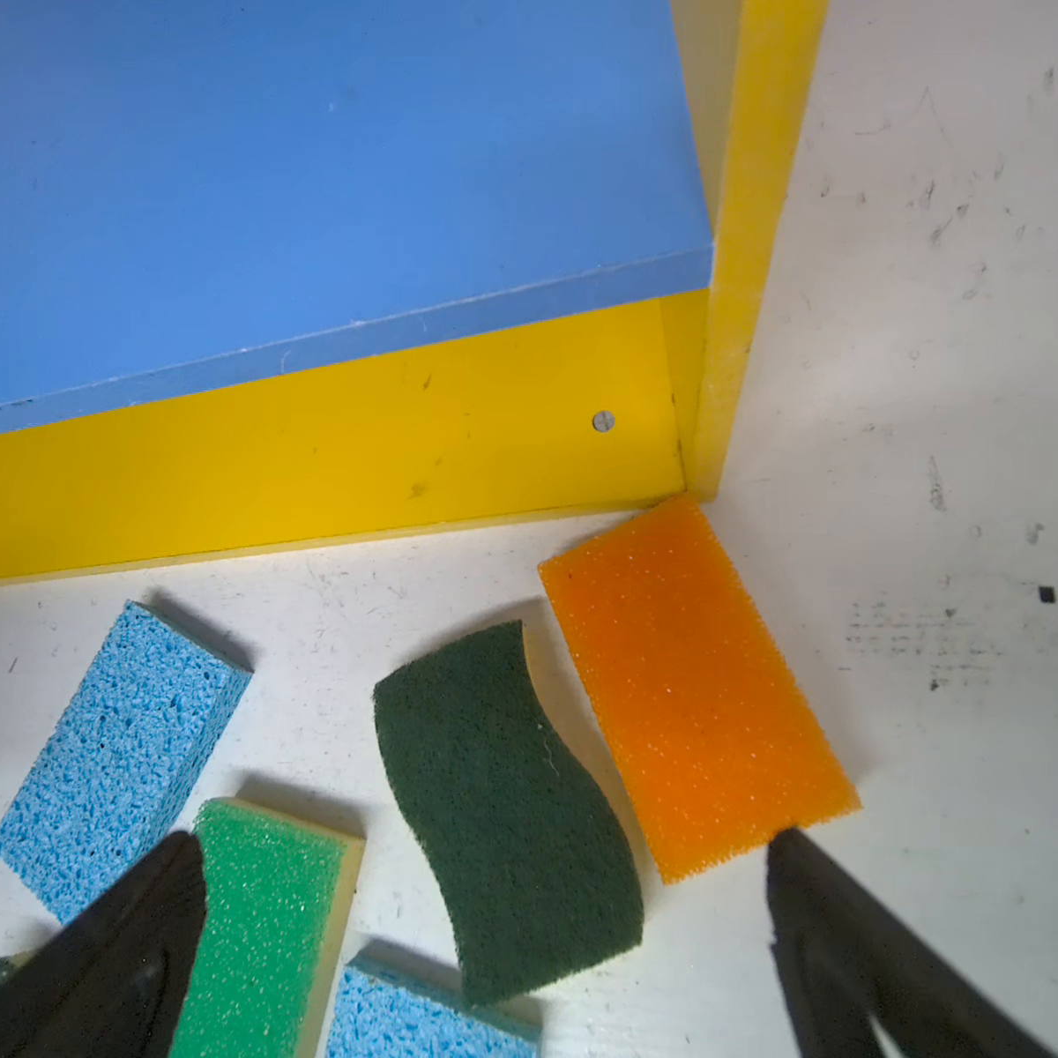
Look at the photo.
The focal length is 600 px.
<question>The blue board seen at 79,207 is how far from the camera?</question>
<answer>around 18.9 centimeters</answer>
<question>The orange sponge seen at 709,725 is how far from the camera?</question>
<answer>around 20.7 centimeters</answer>
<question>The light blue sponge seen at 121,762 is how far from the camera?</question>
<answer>around 27.1 centimeters</answer>
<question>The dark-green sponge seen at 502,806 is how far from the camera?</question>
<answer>around 21.2 centimeters</answer>
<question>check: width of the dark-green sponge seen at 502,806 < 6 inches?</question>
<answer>yes</answer>
